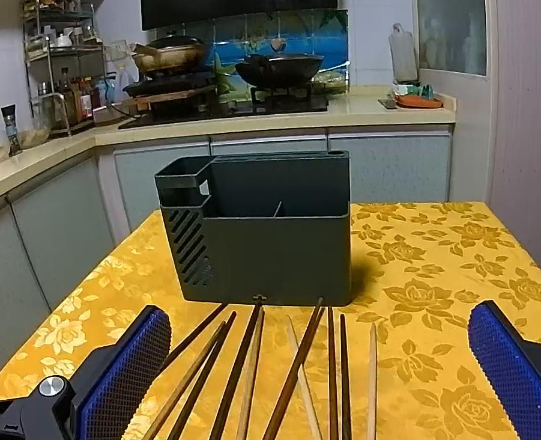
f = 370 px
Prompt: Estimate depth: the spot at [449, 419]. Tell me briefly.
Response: 9.8 in, roughly.

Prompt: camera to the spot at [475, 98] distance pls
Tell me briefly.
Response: About 32.0 in.

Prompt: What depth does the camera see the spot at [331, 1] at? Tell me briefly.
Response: Its depth is about 50.0 in.

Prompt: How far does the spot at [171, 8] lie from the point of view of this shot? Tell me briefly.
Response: About 53.4 in.

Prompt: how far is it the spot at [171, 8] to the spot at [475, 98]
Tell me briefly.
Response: The distance is about 49.3 in.

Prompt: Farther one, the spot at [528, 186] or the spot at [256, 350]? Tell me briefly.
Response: The spot at [528, 186], I'd say.

